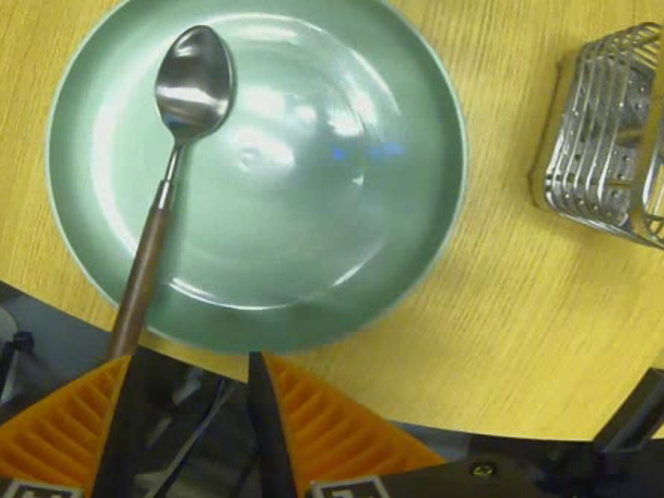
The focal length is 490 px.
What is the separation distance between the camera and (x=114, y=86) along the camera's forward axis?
0.226 meters

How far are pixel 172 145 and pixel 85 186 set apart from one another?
2.16 inches

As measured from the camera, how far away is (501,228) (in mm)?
265

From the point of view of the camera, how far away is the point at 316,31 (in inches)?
8.99

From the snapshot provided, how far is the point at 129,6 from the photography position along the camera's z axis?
0.656ft

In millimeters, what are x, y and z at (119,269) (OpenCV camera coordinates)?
(-112, 15, 243)

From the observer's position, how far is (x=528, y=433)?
0.978 ft

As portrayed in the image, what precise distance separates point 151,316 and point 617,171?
250 millimetres

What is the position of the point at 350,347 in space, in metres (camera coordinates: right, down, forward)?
(0.013, 0.065, 0.279)

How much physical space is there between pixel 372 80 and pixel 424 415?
0.750ft

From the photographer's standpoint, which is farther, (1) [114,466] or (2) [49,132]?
(2) [49,132]

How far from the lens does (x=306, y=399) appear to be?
12.9 cm

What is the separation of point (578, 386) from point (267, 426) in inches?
10.30

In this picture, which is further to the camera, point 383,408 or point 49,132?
point 383,408

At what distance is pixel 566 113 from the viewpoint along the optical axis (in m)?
0.229

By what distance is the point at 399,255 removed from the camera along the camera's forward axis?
24.9 cm

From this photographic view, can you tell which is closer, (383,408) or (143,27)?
(143,27)

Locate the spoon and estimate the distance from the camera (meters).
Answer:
(191,83), 0.227 meters
